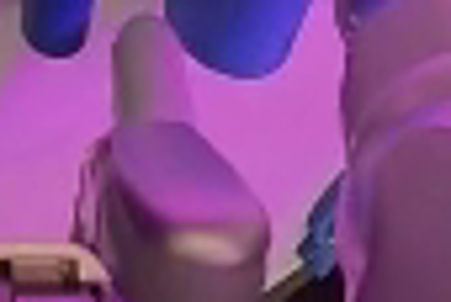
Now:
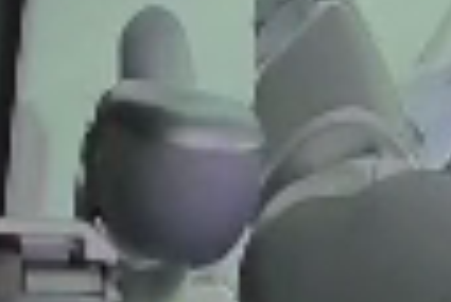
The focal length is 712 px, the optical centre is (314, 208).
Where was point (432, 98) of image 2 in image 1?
hidden
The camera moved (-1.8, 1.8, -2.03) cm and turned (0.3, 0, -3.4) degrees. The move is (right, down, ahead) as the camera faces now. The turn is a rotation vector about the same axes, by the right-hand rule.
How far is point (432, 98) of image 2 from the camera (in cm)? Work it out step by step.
In image 1: hidden, so can't triangulate
Estimated depth ≈ 40.6 cm
